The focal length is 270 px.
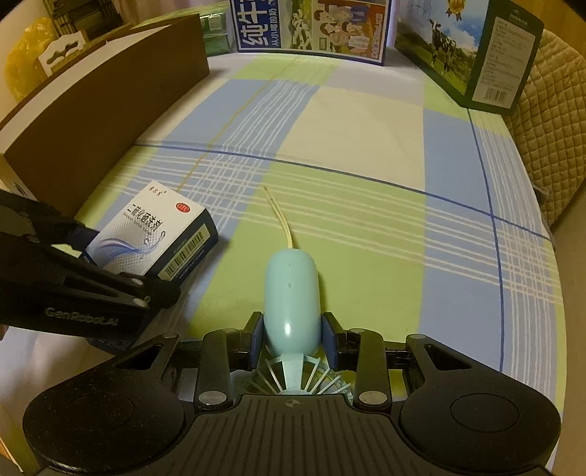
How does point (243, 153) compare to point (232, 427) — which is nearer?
point (232, 427)

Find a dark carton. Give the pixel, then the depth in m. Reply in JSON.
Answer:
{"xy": [476, 62], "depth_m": 0.244}

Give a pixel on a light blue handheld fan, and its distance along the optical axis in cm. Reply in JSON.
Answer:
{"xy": [290, 293], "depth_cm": 13.7}

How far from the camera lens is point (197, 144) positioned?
0.903 feet

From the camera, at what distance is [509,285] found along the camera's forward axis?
0.178 metres

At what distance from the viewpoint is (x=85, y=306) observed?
80 mm

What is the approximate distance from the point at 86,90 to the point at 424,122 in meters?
0.393

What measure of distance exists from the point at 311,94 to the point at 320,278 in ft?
0.858

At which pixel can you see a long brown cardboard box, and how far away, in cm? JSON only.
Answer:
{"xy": [102, 109], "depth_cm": 21.9}

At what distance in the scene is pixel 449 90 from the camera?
32.9cm

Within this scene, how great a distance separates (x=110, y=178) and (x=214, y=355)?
0.939 ft

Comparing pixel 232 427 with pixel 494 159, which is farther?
pixel 494 159

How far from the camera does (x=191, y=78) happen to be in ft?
1.128

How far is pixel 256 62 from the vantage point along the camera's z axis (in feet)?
1.282

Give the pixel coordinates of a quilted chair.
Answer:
(549, 128)

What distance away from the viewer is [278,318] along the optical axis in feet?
0.429

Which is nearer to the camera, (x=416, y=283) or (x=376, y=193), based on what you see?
(x=416, y=283)

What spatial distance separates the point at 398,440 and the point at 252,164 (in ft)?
0.822

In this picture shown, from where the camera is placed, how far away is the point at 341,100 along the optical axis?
1.023 ft

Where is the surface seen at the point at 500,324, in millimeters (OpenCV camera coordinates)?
(161, 55, 163)

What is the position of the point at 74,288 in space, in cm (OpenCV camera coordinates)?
(-8.6, 1.4, 8.2)

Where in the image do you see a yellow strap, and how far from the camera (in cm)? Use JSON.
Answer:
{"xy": [279, 216], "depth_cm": 21.9}
